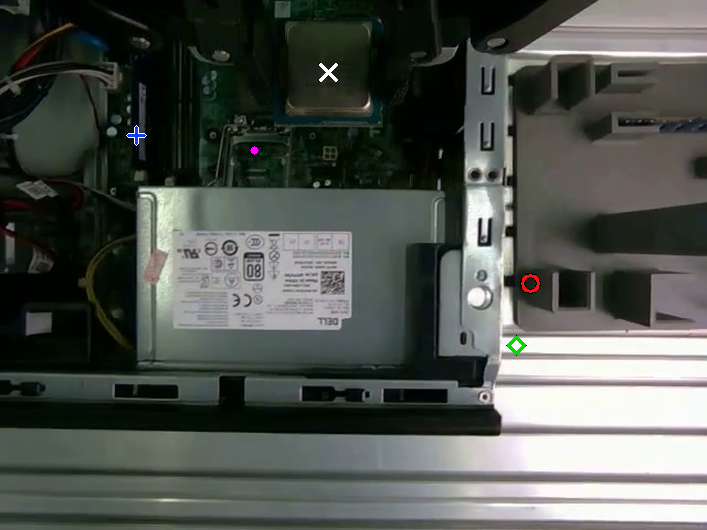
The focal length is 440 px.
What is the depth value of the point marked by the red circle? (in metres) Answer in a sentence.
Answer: The camera is 0.336 meters from the point marked by the red circle.
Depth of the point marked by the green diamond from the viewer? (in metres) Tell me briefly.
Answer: Maybe 0.349 meters.
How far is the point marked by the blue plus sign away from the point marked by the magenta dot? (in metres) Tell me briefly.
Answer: Around 0.081 meters.
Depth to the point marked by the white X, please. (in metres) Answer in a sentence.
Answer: That's 0.145 meters.
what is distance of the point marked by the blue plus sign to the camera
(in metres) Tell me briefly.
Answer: Approximately 0.301 meters.
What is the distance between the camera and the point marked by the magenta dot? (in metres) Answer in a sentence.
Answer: I'd estimate 0.329 meters.
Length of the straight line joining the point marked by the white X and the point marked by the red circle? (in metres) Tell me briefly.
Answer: Roughly 0.253 meters in a straight line.
